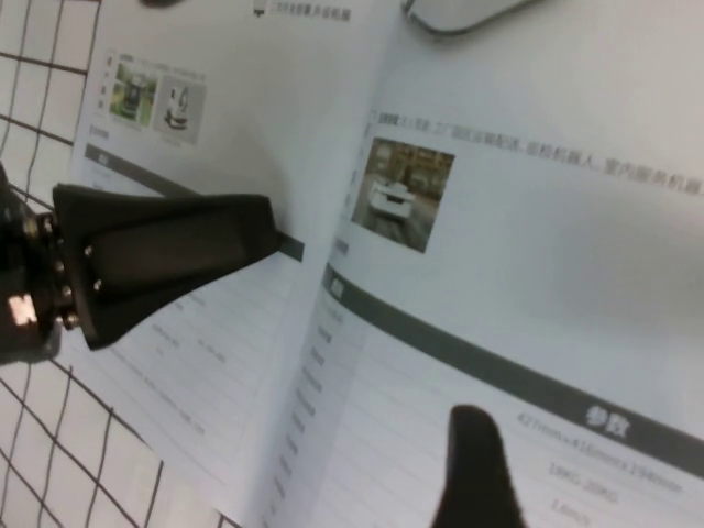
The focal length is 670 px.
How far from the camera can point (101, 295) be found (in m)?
0.22

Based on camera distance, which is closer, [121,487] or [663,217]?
[663,217]

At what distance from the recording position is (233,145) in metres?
0.29

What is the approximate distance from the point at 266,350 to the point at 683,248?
0.17 meters

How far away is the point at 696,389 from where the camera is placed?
0.460ft

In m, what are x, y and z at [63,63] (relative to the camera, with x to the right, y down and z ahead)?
(-0.171, -0.129, 0.403)

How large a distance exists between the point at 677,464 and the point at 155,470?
241 millimetres

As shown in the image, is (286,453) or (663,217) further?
(286,453)

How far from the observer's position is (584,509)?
15.5 cm

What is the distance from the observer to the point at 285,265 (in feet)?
0.86

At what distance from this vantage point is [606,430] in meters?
0.15

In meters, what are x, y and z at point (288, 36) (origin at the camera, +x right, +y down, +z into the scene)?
(-0.024, -0.096, 0.265)

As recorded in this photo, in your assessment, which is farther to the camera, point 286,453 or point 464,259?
point 286,453

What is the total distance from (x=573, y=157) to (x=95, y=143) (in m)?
0.29

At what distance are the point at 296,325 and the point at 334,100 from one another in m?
0.09

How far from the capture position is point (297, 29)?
0.859 ft

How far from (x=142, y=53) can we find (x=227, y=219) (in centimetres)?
14.4

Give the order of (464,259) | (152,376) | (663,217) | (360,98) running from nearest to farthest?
(663,217)
(464,259)
(360,98)
(152,376)

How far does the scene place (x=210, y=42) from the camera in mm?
301

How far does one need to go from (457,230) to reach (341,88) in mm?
89

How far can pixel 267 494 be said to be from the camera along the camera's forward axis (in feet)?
0.83

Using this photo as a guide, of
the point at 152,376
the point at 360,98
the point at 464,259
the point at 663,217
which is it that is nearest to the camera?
the point at 663,217

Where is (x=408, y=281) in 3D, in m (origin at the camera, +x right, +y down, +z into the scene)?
(0.017, 0.001, 0.196)
